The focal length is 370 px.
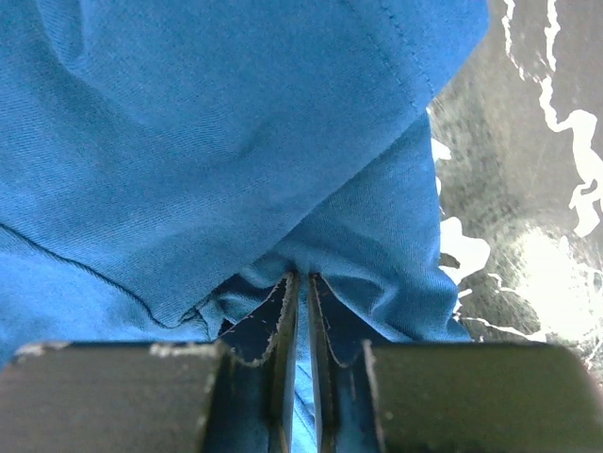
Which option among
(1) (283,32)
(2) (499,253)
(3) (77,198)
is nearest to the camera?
(1) (283,32)

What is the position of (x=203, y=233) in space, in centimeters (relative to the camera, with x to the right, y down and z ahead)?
(-3.5, 0.1, 12.6)

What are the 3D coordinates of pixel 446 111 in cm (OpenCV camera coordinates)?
(4.5, -3.8, 11.6)

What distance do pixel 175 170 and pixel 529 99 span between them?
11.3 cm

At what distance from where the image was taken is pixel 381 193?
0.121m

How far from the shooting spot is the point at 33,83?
0.331ft

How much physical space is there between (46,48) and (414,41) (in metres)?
0.098

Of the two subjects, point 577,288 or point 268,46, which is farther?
point 577,288

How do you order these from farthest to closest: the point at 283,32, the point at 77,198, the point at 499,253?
1. the point at 499,253
2. the point at 77,198
3. the point at 283,32

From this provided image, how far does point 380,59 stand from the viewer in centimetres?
10.0

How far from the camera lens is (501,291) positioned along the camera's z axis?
0.526ft

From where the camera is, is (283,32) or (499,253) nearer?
(283,32)

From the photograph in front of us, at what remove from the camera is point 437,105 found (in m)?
0.115

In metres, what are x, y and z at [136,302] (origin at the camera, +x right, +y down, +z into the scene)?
(-0.064, 0.027, 0.139)

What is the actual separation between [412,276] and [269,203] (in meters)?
0.060

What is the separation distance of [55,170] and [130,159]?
2.3cm

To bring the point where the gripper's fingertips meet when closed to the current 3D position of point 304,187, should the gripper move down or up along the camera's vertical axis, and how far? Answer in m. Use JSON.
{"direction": "up", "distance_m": 0.033}

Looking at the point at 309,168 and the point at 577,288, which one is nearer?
the point at 309,168

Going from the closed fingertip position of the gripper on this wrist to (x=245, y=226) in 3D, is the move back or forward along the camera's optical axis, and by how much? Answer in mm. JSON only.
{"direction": "back", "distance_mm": 25}

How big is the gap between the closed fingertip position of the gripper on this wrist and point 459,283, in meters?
0.068

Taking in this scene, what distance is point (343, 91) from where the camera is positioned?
0.104 m

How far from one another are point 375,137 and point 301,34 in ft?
0.115

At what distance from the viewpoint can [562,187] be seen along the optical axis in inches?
5.21

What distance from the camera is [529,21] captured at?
103 millimetres

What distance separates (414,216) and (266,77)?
66 mm

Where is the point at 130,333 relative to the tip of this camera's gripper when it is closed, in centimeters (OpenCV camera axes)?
(-7.0, 2.3, 0.2)

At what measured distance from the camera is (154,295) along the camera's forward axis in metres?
0.138
